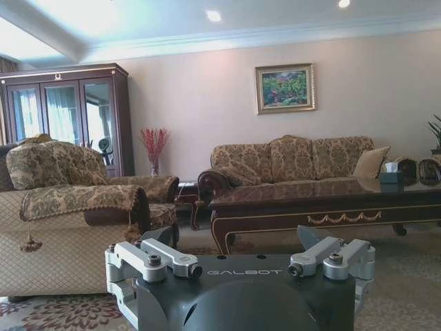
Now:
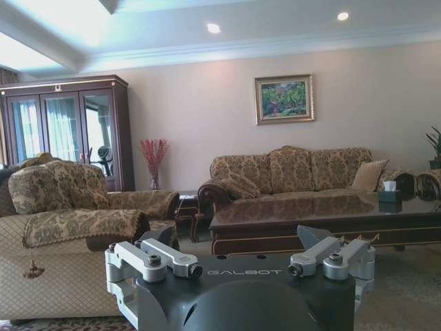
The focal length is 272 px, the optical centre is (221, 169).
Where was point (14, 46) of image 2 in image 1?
[14, 32]
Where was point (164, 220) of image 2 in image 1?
[163, 203]
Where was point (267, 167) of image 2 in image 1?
[267, 156]
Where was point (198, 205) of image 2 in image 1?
[198, 192]
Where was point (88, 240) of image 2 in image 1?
[86, 213]
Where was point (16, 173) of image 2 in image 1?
[14, 149]
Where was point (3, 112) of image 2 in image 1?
[4, 101]
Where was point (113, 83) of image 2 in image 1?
[113, 72]
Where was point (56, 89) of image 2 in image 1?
[56, 77]
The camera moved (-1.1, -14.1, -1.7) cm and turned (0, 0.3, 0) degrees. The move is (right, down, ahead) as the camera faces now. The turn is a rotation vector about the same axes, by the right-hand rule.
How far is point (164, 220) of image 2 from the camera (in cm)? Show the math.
In image 1: (163, 203)
Lens distortion: small
Corrected for the turn = (163, 203) rotated by (0, -0.3, 0) degrees = (162, 203)
Disparity in y = 203 - 220 = -17 px
Pixels from centre = 203 - 169 = 34 px
Depth = (focal length · move down - pixels from centre · move ahead) / disparity = (272 · (-14.1) - 34 · (-1.7)) / (-17) = (-3835.2 - (-57.8)) / (-17) = -3777.4 / (-17) = 222.2 cm
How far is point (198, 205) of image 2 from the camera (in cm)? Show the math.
In image 1: (198, 192)
Lens distortion: small
Corrected for the turn = (198, 192) rotated by (0, -0.3, 0) degrees = (197, 192)
Disparity in y = 192 - 205 = -13 px
Pixels from centre = 192 - 169 = 23 px
Depth = (focal length · move down - pixels from centre · move ahead) / disparity = (272 · (-14.1) - 23 · (-1.7)) / (-13) = (-3835.2 - (-39.1)) / (-13) = -3796.1 / (-13) = 292.0 cm
